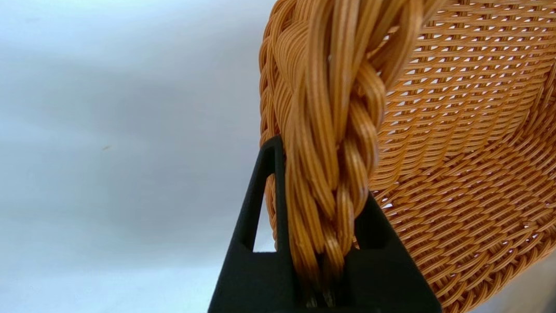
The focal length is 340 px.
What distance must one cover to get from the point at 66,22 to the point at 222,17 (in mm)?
99

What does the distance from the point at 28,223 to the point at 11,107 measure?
0.077 m

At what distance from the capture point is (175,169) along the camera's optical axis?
0.260 m

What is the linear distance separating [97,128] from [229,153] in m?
0.099

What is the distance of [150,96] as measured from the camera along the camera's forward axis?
23.4 centimetres

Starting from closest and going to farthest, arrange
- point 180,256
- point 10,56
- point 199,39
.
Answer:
point 10,56
point 199,39
point 180,256

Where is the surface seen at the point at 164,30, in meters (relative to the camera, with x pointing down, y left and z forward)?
(-0.085, 0.076, 0.226)

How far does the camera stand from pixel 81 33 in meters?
0.203

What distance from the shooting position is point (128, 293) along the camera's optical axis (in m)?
0.272

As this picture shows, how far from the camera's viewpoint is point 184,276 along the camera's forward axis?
0.294 m

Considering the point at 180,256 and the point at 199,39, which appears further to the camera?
the point at 180,256

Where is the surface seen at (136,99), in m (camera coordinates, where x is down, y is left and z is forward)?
(-0.039, 0.097, 0.230)

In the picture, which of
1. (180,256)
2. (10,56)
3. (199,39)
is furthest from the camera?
(180,256)

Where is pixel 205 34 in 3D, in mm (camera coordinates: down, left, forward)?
(-87, 52, 241)

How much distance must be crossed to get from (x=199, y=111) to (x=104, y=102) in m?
0.065

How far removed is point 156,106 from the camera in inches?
9.38

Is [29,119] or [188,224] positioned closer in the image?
[29,119]

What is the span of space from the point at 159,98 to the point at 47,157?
3.16 inches

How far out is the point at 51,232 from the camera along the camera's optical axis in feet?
0.749

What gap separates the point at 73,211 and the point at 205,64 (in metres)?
0.139

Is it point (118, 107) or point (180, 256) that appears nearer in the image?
point (118, 107)

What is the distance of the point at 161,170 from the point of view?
255 mm

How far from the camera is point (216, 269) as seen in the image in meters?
0.310
